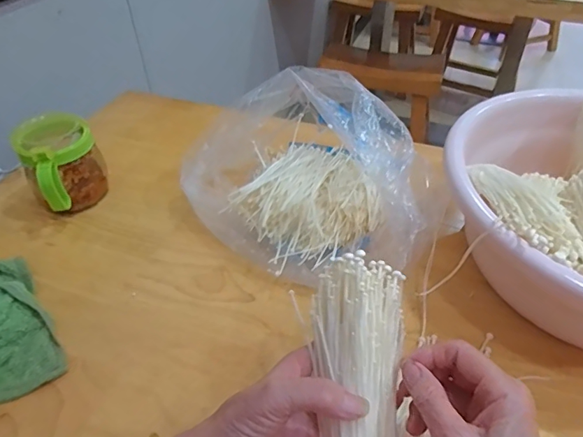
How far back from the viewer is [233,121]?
546 mm

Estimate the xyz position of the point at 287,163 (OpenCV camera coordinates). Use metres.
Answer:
(-0.003, -0.068, 0.539)

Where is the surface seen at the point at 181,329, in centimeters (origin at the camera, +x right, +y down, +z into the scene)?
(-10.3, 10.5, 44.8)

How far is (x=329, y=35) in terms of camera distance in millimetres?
2397

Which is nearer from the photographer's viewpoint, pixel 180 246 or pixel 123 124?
pixel 180 246

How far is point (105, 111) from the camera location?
2.513ft

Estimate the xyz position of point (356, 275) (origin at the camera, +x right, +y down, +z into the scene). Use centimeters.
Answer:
(4.6, 3.9, 31.4)

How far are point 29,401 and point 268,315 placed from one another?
0.686 ft

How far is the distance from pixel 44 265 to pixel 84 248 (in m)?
0.042

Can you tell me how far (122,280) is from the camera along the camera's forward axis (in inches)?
19.13

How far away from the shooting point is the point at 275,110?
56.2cm

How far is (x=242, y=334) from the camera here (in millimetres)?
444

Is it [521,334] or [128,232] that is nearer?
[521,334]

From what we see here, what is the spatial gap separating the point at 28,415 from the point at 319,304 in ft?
0.851

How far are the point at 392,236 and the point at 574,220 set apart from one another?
0.160m

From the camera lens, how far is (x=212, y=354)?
43.0 centimetres

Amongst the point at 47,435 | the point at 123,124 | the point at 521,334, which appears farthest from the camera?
the point at 123,124

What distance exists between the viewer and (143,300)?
472 mm

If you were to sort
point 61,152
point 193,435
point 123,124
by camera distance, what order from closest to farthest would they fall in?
point 193,435 < point 61,152 < point 123,124

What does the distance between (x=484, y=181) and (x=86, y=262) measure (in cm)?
42.0

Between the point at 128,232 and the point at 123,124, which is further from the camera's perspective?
the point at 123,124

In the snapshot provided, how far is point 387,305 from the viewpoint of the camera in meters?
0.320

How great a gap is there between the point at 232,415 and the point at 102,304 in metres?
0.223
